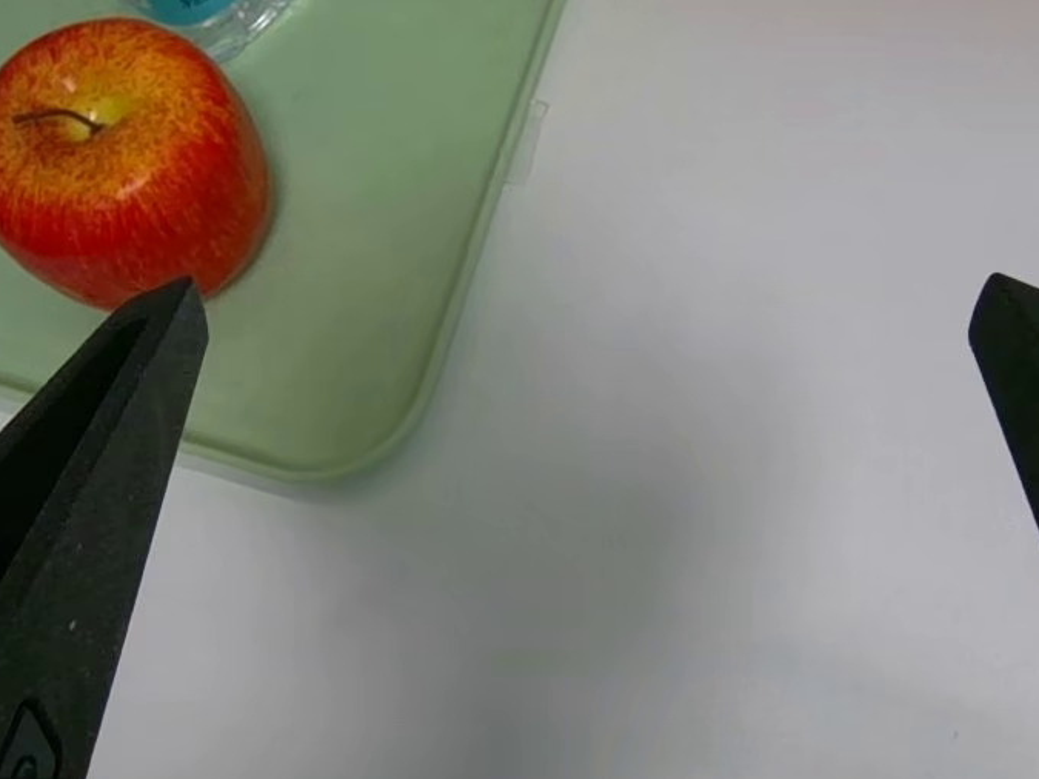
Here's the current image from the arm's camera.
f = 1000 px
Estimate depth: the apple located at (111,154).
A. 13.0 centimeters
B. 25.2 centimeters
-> B
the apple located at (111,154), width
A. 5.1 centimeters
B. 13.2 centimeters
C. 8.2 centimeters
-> C
